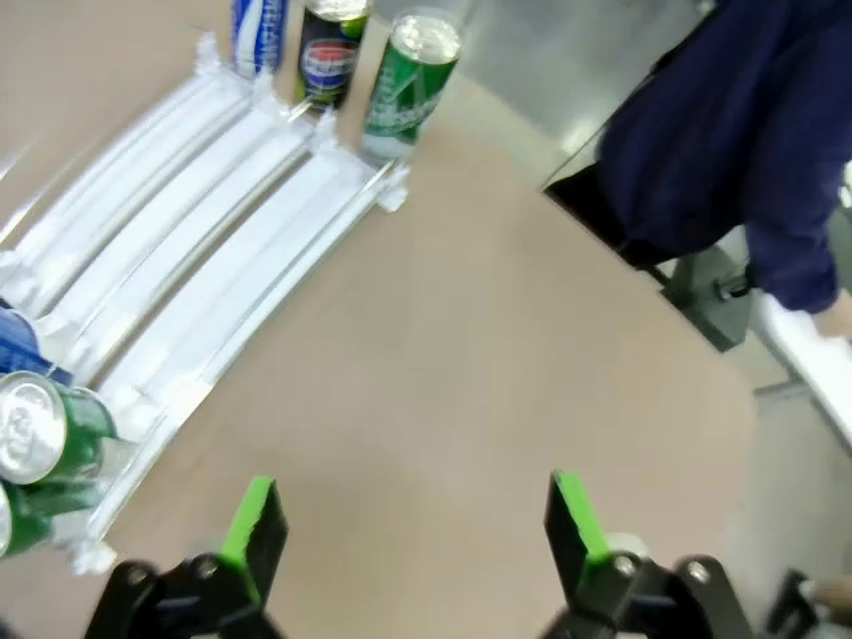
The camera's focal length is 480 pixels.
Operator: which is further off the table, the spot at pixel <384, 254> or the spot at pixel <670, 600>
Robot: the spot at pixel <670, 600>
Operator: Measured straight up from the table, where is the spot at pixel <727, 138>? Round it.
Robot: 5 centimeters
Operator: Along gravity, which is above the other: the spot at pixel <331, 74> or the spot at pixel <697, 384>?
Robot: the spot at pixel <331, 74>
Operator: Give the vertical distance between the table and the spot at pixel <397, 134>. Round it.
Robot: 5 centimeters
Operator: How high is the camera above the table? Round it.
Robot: 35 centimeters
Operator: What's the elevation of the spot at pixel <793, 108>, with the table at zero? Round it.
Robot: 17 centimeters
